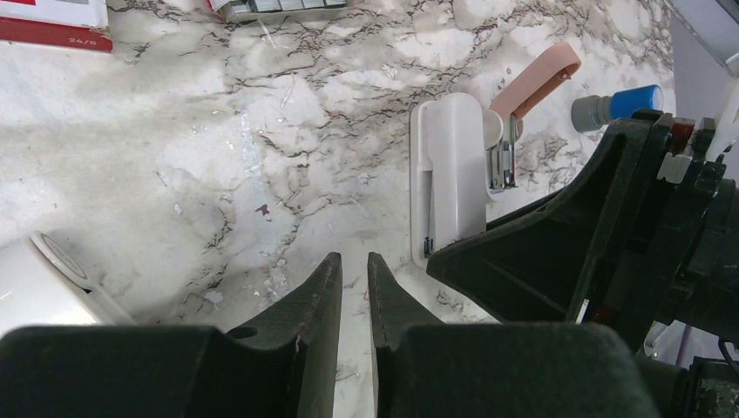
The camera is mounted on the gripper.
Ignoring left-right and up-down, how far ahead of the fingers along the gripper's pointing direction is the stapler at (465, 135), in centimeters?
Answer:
9.0 centimeters
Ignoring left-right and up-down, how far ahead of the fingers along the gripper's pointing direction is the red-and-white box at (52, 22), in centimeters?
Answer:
5.1 centimeters
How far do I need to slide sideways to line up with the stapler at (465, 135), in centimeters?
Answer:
right by 6.1 centimeters
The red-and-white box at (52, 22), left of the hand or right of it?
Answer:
left
